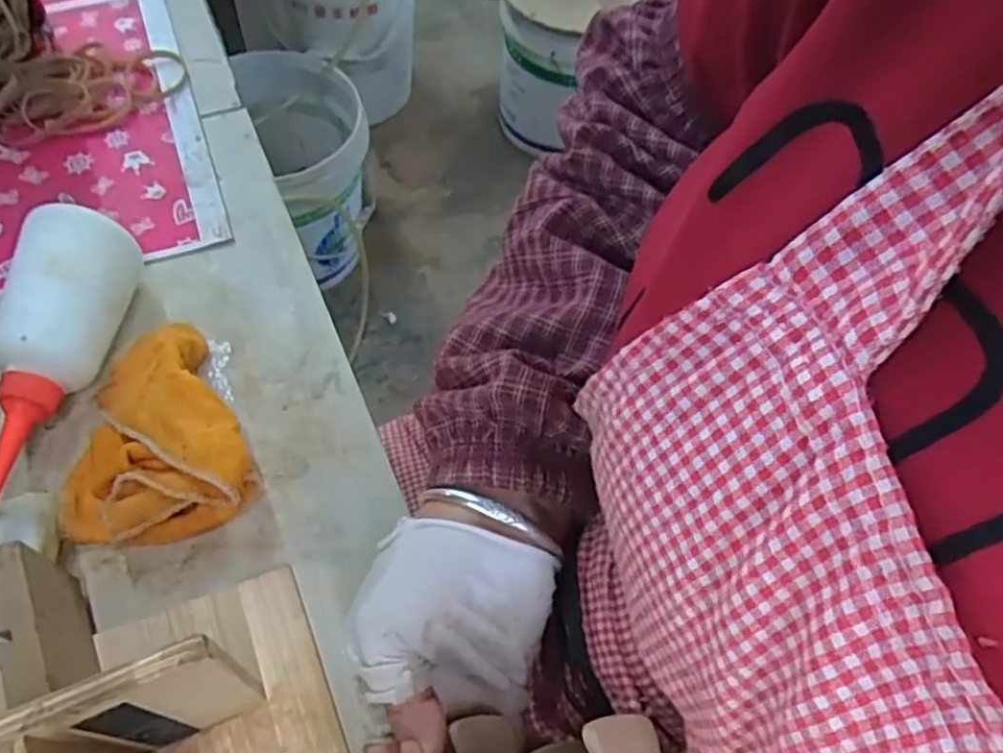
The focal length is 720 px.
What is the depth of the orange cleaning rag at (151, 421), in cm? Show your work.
Edges: (160, 325), (159, 545)
Real size ≈ 11.5 cm
Size in pixels = √((160 - 159)² + (545 - 325)²) = 220 px
Depth = focal length · real size / size in pixels = 720 · 11.5 / 220 = 37.6 cm
